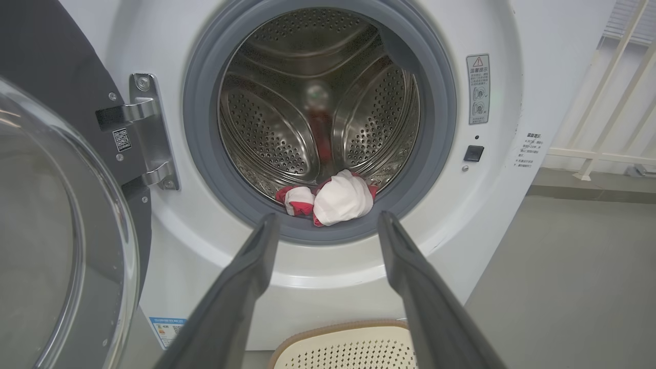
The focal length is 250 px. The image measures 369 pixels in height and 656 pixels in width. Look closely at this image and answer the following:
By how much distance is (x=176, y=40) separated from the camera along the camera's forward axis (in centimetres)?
23.9

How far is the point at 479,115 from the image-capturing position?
30.1cm

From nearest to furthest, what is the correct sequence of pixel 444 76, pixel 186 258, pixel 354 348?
pixel 444 76, pixel 186 258, pixel 354 348

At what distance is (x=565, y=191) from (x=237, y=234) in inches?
58.50

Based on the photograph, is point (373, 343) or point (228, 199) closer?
point (228, 199)

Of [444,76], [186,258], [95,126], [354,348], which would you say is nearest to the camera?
[95,126]

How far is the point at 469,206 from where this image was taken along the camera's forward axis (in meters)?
0.36

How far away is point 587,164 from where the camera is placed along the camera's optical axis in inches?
46.61

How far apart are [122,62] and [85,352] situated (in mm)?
268

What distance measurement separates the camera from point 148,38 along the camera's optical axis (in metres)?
0.23

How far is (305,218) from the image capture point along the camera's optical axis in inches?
15.74

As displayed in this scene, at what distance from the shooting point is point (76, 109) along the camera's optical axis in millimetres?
180

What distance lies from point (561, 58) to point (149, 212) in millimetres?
489

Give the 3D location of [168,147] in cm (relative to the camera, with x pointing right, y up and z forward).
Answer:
(-18.8, 3.7, 28.8)

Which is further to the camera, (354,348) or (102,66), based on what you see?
(354,348)

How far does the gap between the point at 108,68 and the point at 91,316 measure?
0.23 meters

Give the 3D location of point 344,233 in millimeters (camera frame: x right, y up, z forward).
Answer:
(24, -84, 378)

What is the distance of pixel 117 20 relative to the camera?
21.2cm

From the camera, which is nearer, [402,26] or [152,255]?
[402,26]

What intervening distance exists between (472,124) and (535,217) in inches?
40.44

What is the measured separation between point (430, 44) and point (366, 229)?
254 mm

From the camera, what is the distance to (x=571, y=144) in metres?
1.15

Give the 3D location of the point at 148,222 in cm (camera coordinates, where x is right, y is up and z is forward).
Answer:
(-20.6, -5.0, 28.0)
